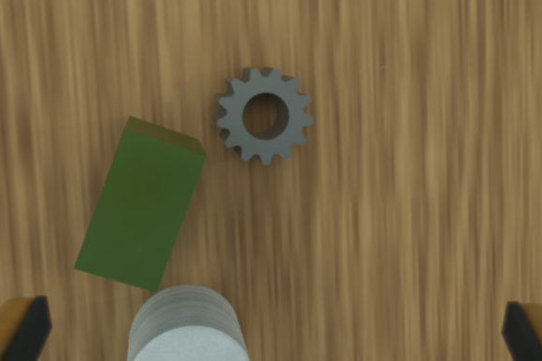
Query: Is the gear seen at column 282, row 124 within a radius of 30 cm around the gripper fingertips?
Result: Yes.
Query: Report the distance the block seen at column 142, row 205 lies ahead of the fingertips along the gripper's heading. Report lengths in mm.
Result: 90 mm.
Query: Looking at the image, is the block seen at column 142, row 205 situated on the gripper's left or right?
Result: Left.
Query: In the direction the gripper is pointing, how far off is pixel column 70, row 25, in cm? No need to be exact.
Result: 14 cm.
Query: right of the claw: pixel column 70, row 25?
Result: No.
